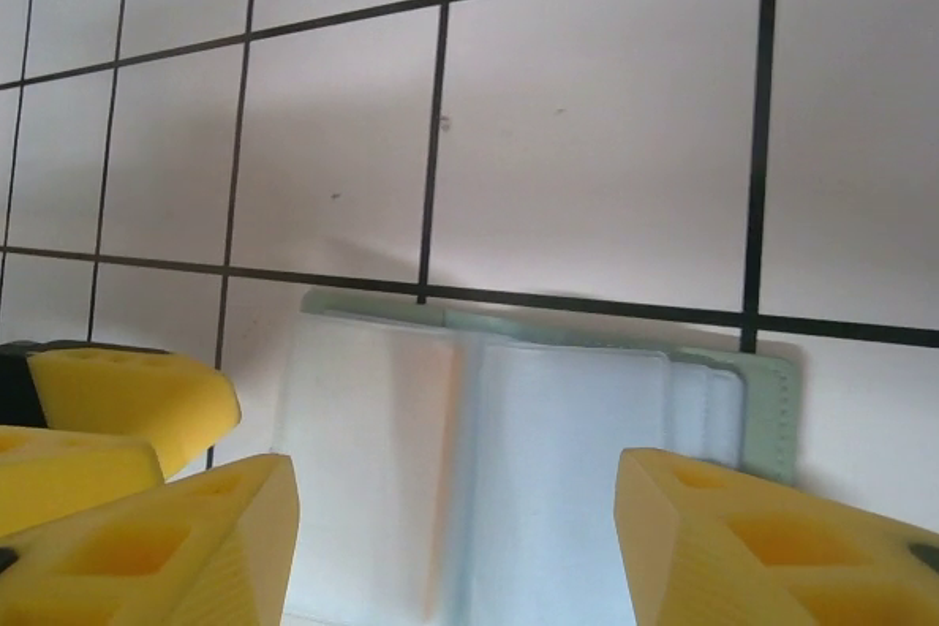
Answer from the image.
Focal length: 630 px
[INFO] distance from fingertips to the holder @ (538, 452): 98 mm.
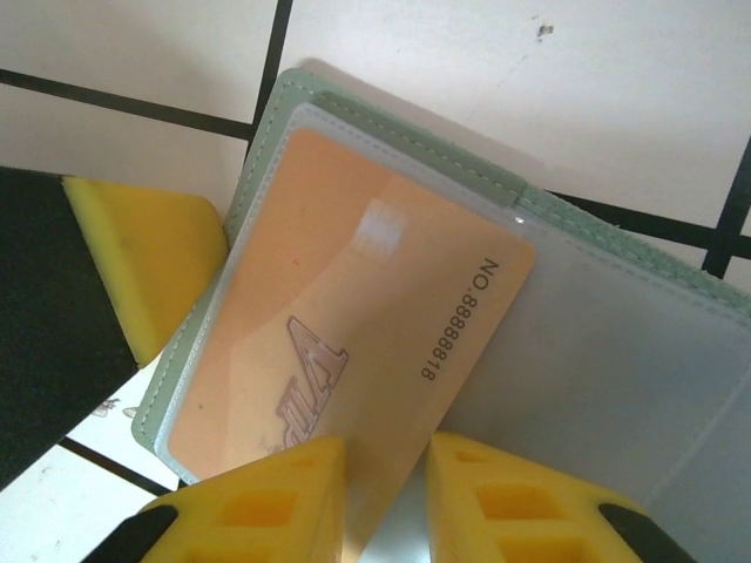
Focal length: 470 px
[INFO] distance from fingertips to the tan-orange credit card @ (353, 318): 29 mm.
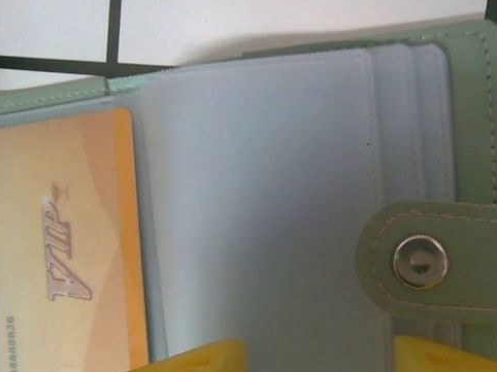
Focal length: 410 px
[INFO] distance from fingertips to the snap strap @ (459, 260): 41 mm.
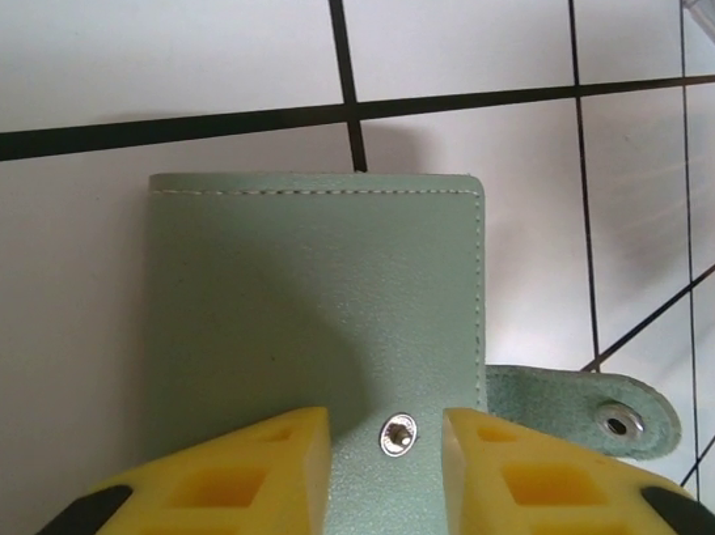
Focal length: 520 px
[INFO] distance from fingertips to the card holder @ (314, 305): 28 mm.
